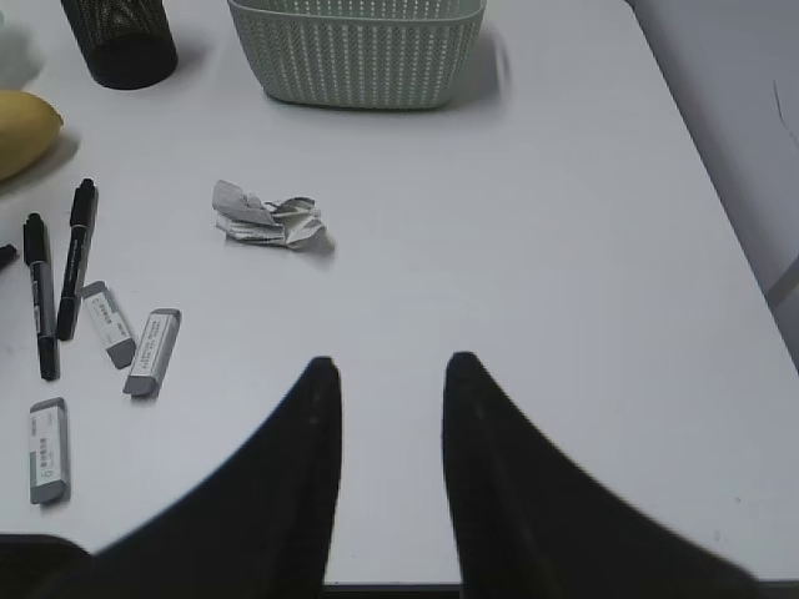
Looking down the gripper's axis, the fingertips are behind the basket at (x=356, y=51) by 0.38 m.
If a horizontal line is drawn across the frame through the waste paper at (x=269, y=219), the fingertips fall below it.
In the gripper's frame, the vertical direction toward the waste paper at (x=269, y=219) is down.
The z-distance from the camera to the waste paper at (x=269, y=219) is 0.40 m.
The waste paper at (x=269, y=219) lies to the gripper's left.
